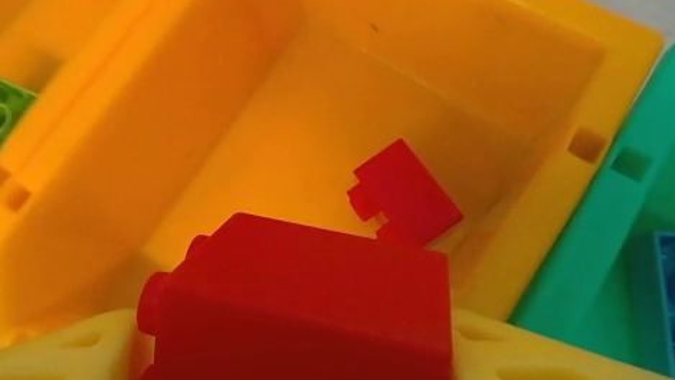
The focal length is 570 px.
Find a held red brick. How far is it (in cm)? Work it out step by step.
Position in the image: (298, 346)
Endpoints: (156, 341), (451, 341)
Size in the image = 451 − 156 = 295 px
Physical size ≈ 3.7 cm
Distance = focal length × physical size ÷ size in the image = 570 × 3.7 ÷ 295 = 7.1 cm
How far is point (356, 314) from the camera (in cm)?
7.1
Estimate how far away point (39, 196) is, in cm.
15.0
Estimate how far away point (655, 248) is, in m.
0.168
